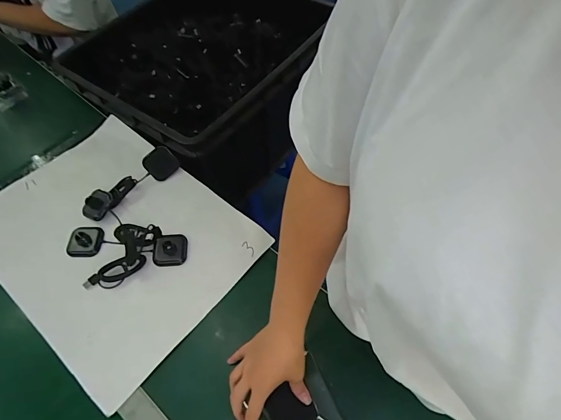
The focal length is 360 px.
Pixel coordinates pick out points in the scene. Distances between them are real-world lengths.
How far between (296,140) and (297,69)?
54.5cm

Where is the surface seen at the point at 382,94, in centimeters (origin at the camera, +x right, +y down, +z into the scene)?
(6.6, -7.5, 23.0)

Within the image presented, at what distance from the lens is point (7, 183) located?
739 millimetres

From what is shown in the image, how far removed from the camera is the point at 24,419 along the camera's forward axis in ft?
1.831

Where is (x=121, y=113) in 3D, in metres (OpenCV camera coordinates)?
(-0.355, -0.215, 0.794)

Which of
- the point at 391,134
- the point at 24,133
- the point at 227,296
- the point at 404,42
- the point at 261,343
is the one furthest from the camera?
the point at 24,133

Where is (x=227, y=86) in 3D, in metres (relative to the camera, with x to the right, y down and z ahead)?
(-0.135, -0.316, 0.906)

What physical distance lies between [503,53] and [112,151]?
2.546 feet

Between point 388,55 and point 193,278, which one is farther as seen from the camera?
point 193,278

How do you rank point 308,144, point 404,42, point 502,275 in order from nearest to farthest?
1. point 502,275
2. point 404,42
3. point 308,144

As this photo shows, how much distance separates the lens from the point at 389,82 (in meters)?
0.222

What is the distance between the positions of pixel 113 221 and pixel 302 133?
1.532ft

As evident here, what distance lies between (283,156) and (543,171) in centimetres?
93.8

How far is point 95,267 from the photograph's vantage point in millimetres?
638

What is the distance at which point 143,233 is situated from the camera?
25.48 inches

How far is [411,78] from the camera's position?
0.680ft

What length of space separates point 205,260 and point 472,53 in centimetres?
55.2

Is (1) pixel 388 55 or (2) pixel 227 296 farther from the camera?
(2) pixel 227 296

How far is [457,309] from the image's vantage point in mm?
203

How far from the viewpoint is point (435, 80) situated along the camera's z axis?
0.195 meters

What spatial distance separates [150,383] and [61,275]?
258mm

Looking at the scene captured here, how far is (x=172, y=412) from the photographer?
51.5cm

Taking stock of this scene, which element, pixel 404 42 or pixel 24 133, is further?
pixel 24 133
